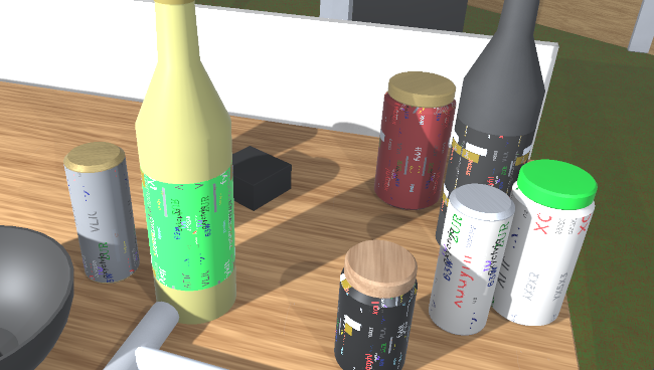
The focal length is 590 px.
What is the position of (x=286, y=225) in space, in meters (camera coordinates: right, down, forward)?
(-0.047, 0.046, 0.674)

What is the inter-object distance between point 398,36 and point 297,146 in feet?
0.90

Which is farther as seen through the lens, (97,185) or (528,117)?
(528,117)

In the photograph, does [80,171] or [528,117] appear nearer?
[80,171]

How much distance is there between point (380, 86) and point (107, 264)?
0.60 metres

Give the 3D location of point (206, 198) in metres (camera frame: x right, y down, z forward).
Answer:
(-0.097, 0.011, 0.473)

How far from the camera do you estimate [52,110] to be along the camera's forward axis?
89.7 centimetres

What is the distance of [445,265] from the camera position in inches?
20.39

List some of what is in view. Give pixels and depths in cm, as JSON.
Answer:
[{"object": "bottle", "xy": [500, 95], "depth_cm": 54.2}, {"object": "jar", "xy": [375, 310], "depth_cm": 44.8}]

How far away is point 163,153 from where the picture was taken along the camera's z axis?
1.458 feet

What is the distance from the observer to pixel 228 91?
1.08 meters

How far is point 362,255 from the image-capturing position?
1.523 ft

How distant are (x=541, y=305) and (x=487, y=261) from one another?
0.279 ft

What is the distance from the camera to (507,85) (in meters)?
0.54

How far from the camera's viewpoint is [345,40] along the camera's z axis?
3.225 ft

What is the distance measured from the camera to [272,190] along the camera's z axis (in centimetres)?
70.8

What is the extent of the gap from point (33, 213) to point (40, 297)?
17.9 cm

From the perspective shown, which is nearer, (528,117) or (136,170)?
(528,117)
